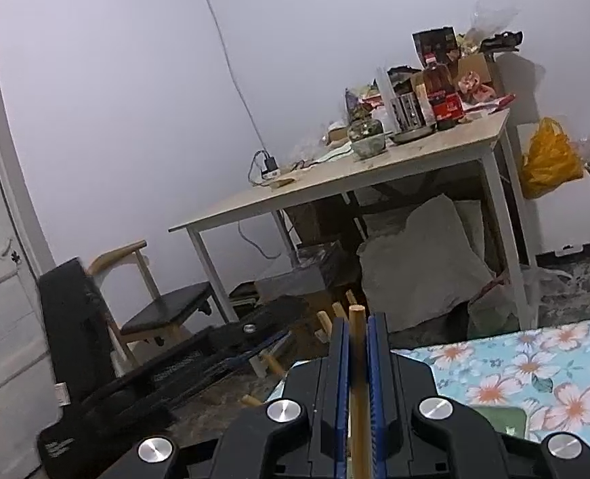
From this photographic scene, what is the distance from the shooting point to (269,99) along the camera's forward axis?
268.9cm

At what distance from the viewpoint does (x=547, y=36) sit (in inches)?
66.51

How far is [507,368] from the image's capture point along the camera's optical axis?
1.457ft

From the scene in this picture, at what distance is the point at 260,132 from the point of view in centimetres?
282.0

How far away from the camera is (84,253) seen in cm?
174.1

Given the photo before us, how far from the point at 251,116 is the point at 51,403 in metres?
2.194

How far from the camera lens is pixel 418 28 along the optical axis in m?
2.034

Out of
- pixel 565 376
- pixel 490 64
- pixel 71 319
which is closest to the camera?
pixel 71 319

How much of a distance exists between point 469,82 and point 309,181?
922 mm

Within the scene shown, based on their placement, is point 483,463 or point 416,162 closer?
point 483,463

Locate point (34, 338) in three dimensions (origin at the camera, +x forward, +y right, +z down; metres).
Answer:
(1.678, -1.267, 0.470)

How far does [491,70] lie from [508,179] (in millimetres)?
545

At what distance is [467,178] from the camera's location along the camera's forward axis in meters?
1.839

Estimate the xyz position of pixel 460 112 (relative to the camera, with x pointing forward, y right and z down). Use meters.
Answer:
(1.398, 0.599, -0.469)

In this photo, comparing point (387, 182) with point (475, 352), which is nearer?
point (475, 352)

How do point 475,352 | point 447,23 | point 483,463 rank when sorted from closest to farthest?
point 483,463 < point 475,352 < point 447,23

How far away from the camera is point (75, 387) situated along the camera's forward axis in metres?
0.182

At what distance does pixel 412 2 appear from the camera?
6.534ft

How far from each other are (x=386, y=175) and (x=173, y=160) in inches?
59.96

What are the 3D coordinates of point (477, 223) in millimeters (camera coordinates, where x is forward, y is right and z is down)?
(1559, 730, -61)

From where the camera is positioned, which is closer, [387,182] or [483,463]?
[483,463]

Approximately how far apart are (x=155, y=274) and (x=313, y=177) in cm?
110.7

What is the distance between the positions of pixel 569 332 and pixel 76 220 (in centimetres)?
188.5
